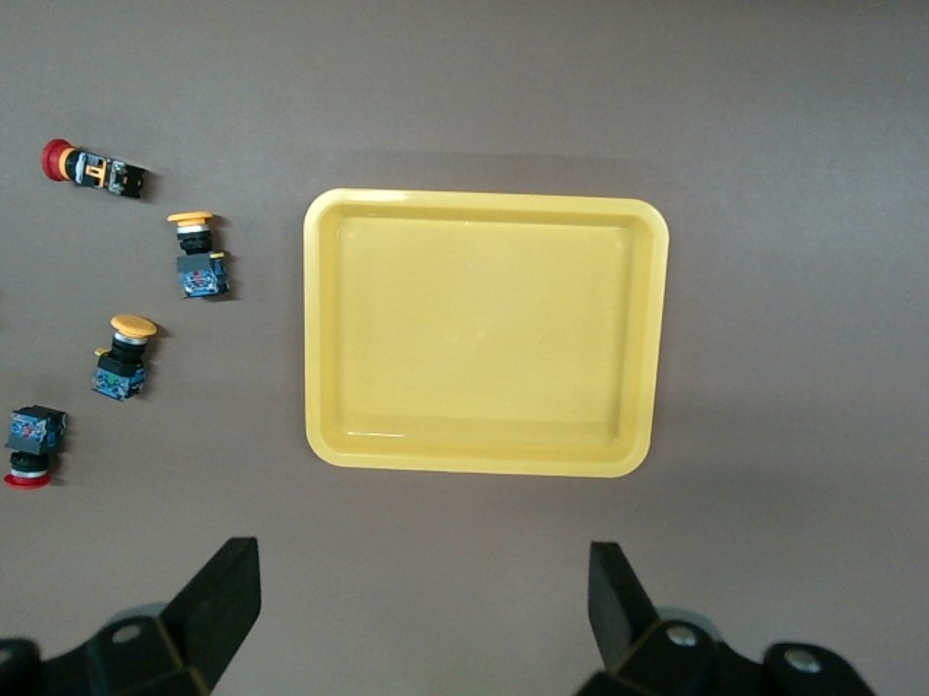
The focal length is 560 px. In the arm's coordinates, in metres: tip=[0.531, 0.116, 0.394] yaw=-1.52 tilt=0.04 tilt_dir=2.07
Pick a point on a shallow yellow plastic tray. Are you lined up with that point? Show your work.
Shallow yellow plastic tray: pixel (485, 325)
Going straight down, the gripper lands at: (466, 357)
Gap right in the image ≈ 0.019 m
Gap up in the image ≈ 0.031 m
Image right, in the arm's axes = (cos(yaw), sin(yaw)) = (cos(-1.52), sin(-1.52)) = (0.051, -0.999)
Image up, in the arm's axes = (-sin(yaw), cos(yaw)) = (0.999, 0.051)
Move = gap right · image right + gap up · image up = 0.019 · (0.051, -0.999) + 0.031 · (0.999, 0.051) = (0.032, -0.017) m
Goal = tip + move = (0.531, 0.116) + (0.032, -0.017) = (0.563, 0.099) m
Distance to move = √(0.032² + (-0.017)²) = 0.036 m
Lined up (within 0.02 m)? 0.036 ≥ 0.02, so no
